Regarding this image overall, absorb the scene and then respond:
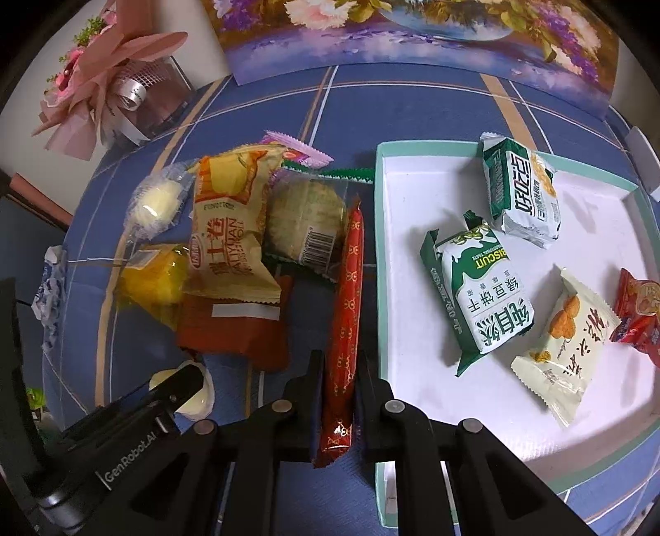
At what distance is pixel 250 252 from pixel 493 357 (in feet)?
0.504

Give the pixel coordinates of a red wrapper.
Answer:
[639,313]

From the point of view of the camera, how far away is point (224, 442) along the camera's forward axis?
0.203ft

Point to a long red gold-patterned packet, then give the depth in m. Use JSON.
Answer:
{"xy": [344, 313], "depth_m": 0.110}

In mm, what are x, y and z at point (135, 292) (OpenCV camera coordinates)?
(-159, 2, 157)

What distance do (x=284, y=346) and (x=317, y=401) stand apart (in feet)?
0.248

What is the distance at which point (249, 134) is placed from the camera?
0.746 feet

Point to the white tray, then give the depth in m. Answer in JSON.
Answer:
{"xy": [433, 388], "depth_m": 0.129}

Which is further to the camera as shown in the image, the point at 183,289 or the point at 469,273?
the point at 183,289

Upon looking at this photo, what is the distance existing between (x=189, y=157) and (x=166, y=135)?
13.9 cm

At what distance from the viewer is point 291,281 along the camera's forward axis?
162 millimetres

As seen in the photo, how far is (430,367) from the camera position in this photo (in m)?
0.132

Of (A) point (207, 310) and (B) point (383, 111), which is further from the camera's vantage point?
(B) point (383, 111)

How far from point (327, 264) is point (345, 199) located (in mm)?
40

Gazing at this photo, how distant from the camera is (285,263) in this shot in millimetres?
161

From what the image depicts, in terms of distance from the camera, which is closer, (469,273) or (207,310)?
(469,273)

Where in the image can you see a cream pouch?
(565,346)

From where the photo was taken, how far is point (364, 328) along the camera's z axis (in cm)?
14.9

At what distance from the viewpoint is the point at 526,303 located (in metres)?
0.106

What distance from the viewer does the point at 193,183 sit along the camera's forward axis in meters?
0.196

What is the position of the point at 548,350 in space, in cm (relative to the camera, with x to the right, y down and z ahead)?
(12.0, 3.4, 10.0)
